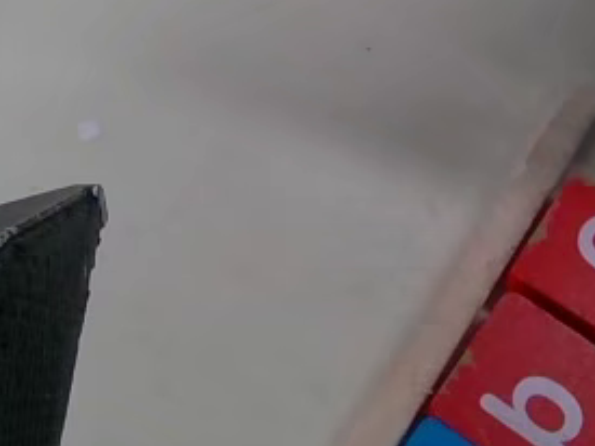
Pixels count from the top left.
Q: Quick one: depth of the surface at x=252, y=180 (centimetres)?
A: 19.4
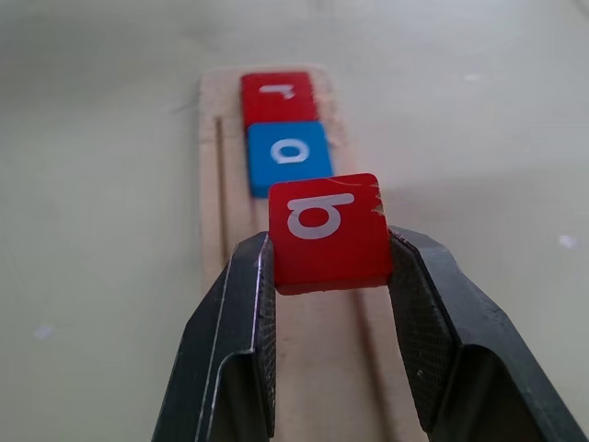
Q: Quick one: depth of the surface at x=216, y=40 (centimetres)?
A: 19.3
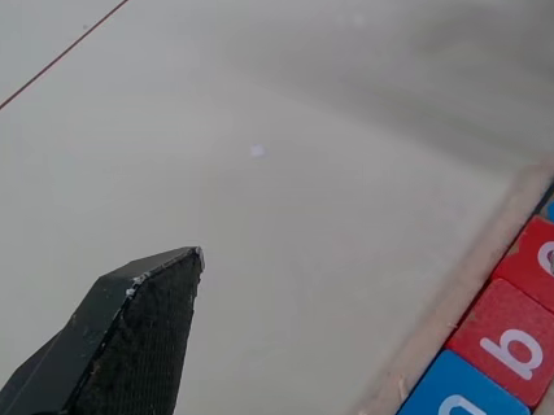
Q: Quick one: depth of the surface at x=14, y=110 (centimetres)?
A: 21.1
